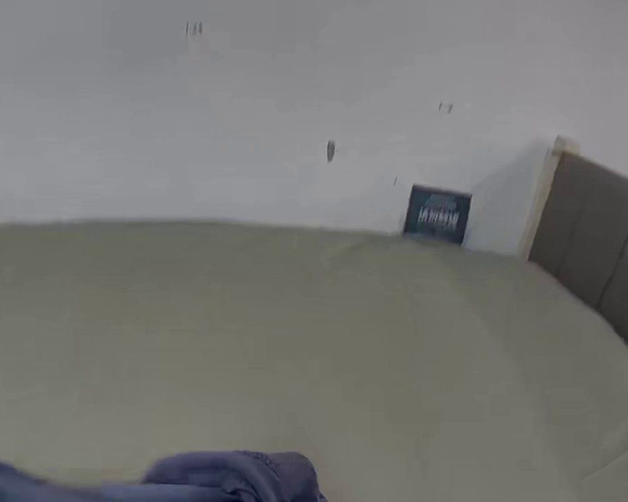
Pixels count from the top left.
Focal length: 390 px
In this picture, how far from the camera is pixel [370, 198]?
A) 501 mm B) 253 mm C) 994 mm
C
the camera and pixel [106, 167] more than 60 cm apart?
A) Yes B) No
A
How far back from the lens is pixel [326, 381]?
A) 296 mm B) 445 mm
B
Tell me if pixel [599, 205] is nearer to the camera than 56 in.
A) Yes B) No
A
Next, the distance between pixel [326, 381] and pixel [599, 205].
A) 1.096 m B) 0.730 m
B
